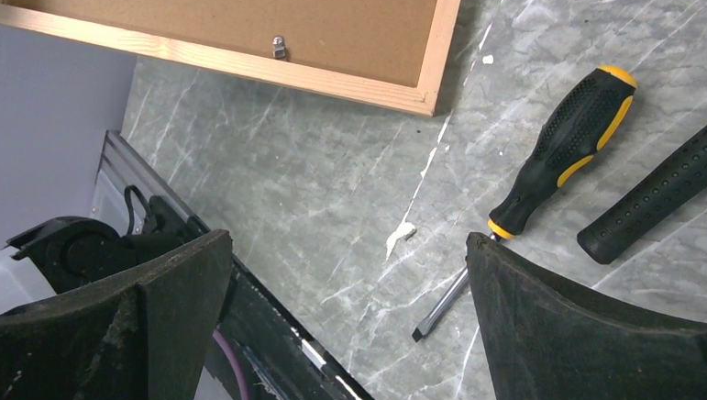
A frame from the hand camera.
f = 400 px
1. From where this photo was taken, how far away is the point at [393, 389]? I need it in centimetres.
29.4 centimetres.
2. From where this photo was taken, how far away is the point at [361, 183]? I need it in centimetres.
31.2 centimetres.
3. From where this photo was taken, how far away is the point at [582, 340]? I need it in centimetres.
6.9 centimetres.
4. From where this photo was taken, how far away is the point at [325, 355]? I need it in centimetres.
33.9 centimetres.
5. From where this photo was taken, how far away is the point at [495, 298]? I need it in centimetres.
11.4 centimetres.
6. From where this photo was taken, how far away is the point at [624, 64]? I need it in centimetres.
20.2 centimetres.
